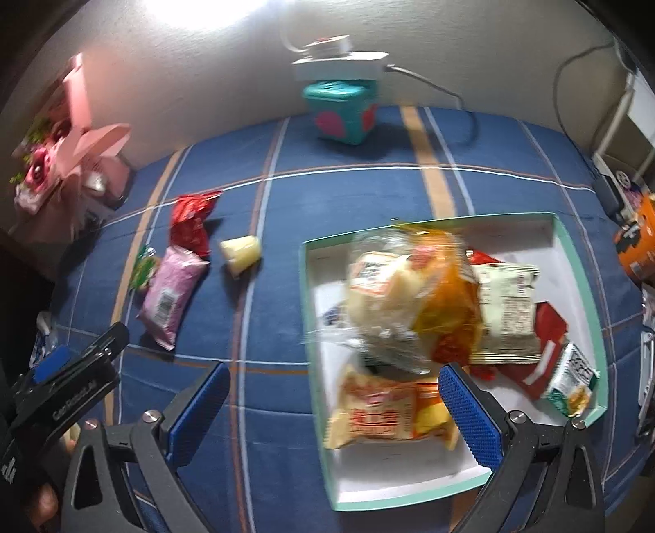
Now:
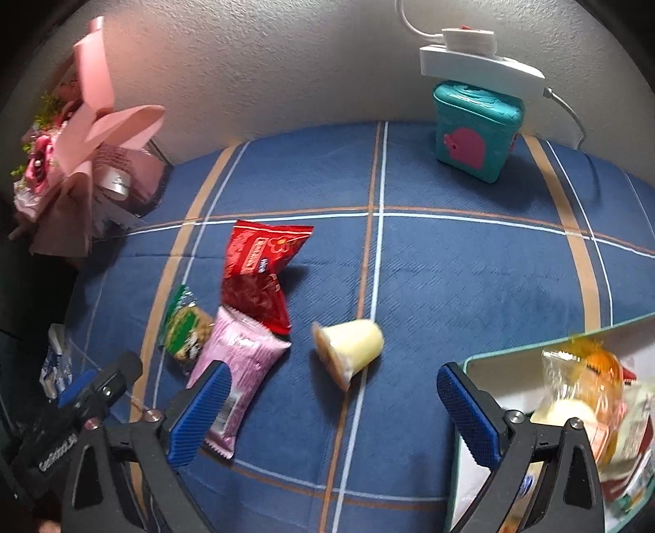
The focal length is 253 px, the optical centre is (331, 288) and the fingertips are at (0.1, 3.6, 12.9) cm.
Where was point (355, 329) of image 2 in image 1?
[240, 240]
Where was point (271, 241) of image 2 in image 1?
[197, 201]
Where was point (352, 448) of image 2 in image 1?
[247, 324]
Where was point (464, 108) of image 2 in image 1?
[319, 98]
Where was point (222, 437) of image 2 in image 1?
[165, 331]
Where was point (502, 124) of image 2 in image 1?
[345, 101]
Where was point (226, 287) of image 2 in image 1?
[172, 233]
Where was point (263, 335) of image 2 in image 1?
[193, 258]
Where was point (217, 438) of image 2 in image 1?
[161, 332]
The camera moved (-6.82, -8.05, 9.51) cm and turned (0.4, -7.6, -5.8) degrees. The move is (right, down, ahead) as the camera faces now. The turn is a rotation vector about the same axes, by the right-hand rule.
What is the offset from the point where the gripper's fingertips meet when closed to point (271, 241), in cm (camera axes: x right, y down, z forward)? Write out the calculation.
Same point in image 1: (197, 201)
Lens distortion: too large to triangulate
Estimated depth ≈ 18.0 cm
Right of the camera ≈ -4.5 cm
Down from the camera ≈ -3.4 cm
Offset = (right, down, depth) - fingertips = (-4.5, -3.4, 18.0) - (0.1, 3.6, 12.9) = (-4.6, -7.0, 5.1) cm
Is that point where the fingertips would close? no
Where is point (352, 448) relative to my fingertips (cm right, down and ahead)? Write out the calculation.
Same point in image 1: (247, 324)
Lens distortion: too large to triangulate
Estimated depth ≈ 14.9 cm
Right of the camera ≈ 1.4 cm
Down from the camera ≈ 11.0 cm
Offset = (right, down, depth) - fingertips = (1.4, 11.0, 14.9) - (0.1, 3.6, 12.9) = (1.3, 7.4, 2.0) cm
Is that point where the fingertips would close? no
